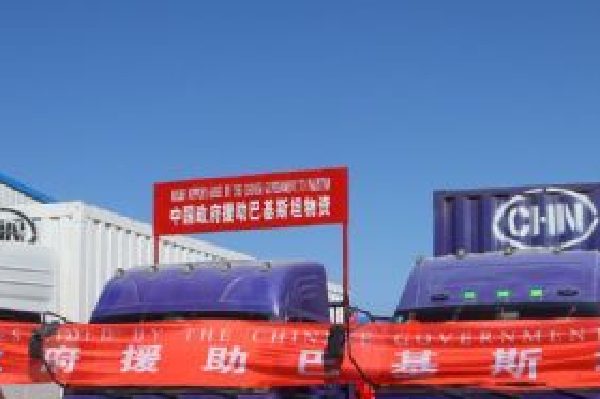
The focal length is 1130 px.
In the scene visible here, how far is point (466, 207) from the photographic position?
12445mm

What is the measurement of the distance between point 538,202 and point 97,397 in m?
5.04

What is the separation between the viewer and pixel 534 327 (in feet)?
30.1

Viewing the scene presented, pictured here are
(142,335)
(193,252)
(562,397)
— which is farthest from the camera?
(193,252)

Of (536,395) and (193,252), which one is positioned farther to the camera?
(193,252)

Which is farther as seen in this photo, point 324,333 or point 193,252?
point 193,252

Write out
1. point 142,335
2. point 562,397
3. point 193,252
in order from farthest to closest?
point 193,252
point 142,335
point 562,397

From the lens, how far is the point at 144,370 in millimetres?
10078

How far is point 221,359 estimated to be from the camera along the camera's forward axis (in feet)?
32.4

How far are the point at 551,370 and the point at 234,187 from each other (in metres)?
6.13

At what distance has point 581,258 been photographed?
9.91m

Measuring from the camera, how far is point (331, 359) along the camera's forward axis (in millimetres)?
9759

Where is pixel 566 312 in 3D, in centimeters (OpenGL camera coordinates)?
(228, -96, -943)

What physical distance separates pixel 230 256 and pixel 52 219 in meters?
4.16

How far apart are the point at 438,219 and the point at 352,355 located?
11.0ft

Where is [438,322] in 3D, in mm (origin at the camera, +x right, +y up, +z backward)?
(1200, -1071, -9699)

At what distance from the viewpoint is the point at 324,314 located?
1152 centimetres

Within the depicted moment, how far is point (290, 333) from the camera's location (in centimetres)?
997

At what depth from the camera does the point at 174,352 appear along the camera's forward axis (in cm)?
1007

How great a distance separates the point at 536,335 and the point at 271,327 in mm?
2390

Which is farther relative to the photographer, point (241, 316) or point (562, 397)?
point (241, 316)

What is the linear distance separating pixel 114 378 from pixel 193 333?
835 mm

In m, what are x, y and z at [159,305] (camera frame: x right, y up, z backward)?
(-1.33, -1.01, -10.81)
